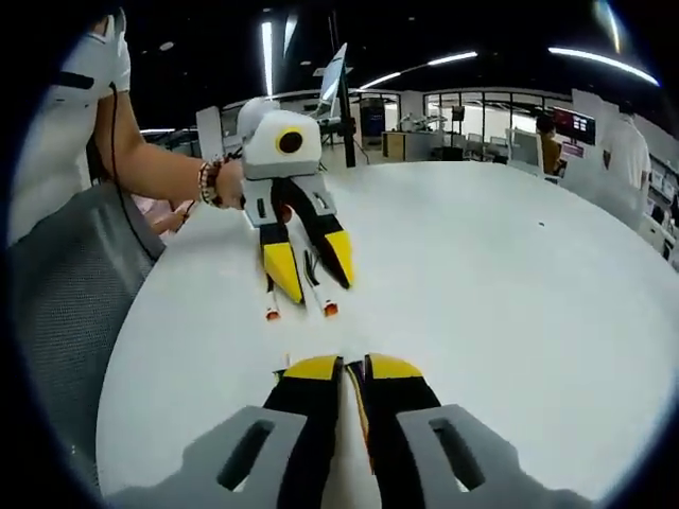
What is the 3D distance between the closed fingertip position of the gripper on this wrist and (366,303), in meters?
0.047

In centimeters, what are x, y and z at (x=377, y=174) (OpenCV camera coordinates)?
(7.7, -21.7, 54.7)

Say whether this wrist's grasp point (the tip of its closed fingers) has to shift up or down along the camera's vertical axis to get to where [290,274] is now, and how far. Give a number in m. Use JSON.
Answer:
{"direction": "up", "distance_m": 0.044}

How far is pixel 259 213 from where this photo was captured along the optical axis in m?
0.183

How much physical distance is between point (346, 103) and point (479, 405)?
0.768 m

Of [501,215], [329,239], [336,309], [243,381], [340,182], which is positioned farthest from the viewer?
[340,182]

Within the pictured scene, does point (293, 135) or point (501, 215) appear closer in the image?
point (293, 135)

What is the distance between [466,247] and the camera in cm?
22.7

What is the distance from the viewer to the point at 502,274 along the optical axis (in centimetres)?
18.3

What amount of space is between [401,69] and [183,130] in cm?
585.0

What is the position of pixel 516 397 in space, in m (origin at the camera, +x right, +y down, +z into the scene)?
(0.101, 0.083, 0.086)

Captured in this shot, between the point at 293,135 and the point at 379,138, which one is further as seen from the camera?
the point at 379,138

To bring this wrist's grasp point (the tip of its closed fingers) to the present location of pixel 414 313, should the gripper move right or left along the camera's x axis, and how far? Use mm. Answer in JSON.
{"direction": "right", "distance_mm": 38}

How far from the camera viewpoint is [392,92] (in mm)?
5018

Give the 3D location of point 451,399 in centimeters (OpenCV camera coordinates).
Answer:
(5.9, 7.9, 9.8)

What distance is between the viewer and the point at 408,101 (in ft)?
16.700

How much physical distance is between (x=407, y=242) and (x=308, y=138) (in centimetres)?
15.3

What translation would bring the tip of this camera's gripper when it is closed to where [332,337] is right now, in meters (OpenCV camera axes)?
(-0.021, -0.002, 0.018)

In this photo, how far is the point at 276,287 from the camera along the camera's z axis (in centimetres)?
19.3

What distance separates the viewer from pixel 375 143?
538.0cm

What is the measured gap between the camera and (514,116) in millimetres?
3227

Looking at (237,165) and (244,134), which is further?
(237,165)

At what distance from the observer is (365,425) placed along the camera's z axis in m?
0.091

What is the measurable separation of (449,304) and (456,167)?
0.664m

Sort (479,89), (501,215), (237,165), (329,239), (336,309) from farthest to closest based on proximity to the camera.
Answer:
(479,89) > (501,215) > (237,165) > (329,239) > (336,309)

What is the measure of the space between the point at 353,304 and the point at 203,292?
153mm

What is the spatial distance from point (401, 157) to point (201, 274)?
4849mm
